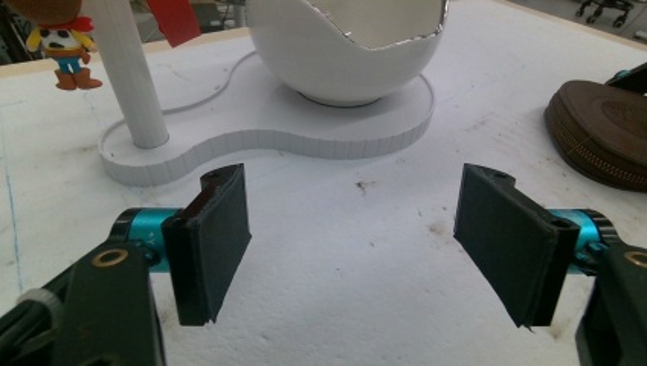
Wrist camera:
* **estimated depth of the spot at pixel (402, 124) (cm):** 23.8
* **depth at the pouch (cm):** 22.7
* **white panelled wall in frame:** no
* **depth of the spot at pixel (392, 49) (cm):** 19.0
